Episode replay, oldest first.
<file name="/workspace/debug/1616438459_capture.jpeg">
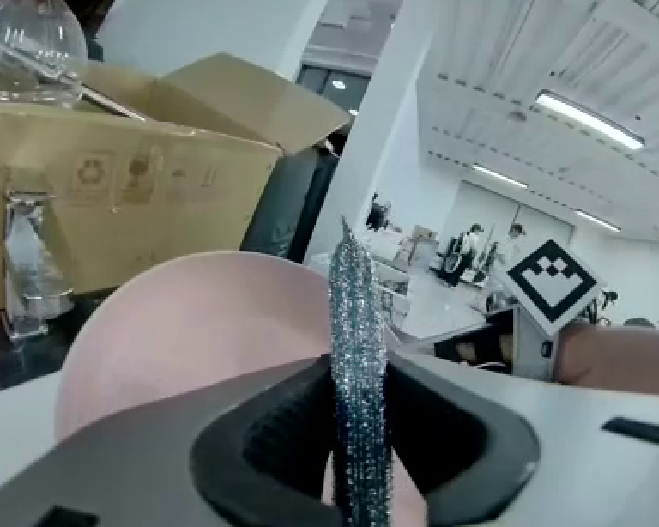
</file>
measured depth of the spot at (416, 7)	117.2 cm
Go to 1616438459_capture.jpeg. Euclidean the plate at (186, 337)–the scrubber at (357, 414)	13.3 cm
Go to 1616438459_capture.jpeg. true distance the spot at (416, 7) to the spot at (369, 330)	211.1 cm
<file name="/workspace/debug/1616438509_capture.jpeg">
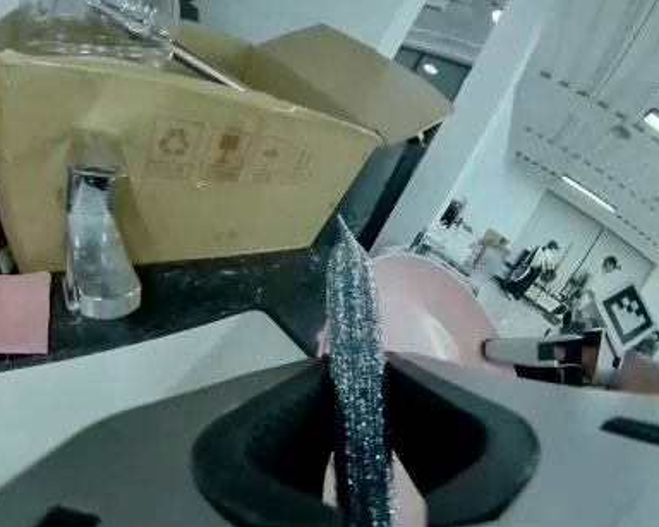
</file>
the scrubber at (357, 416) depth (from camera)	8.9 cm
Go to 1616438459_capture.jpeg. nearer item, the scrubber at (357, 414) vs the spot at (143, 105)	the scrubber at (357, 414)
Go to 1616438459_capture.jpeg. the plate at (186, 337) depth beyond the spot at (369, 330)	7.3 cm
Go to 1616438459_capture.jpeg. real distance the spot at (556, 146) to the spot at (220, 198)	421.7 cm
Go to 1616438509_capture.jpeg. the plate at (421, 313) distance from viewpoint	24.4 cm
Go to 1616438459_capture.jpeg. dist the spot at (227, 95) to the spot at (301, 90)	21.2 cm
